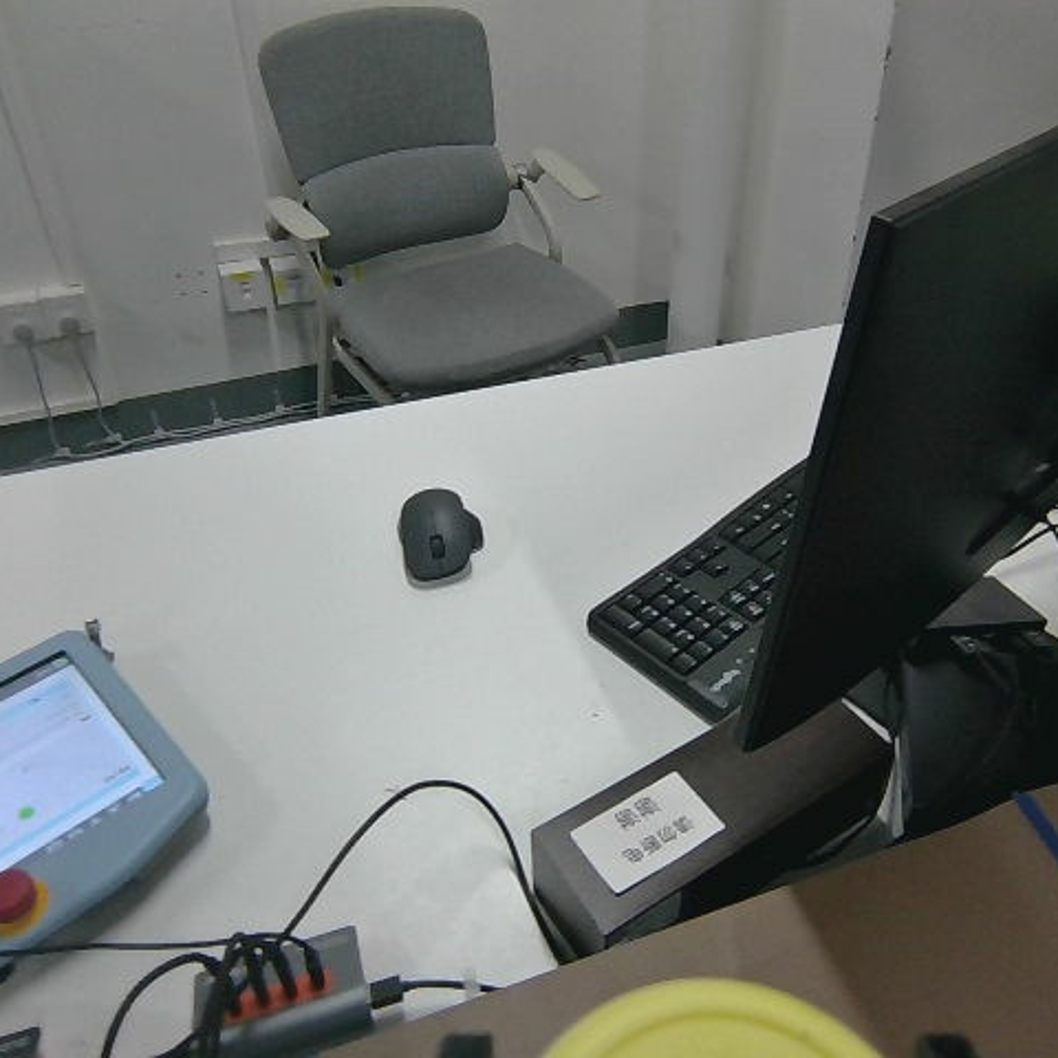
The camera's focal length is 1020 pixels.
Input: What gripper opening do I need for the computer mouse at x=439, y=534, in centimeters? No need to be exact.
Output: About 7 cm.
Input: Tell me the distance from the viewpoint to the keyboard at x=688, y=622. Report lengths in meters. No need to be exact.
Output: Estimated at 0.81 m.
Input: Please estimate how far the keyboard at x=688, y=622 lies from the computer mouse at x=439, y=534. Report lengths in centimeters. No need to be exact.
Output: Somewhere around 23 cm.
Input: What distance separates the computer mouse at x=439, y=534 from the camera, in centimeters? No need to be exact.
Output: Roughly 87 cm.
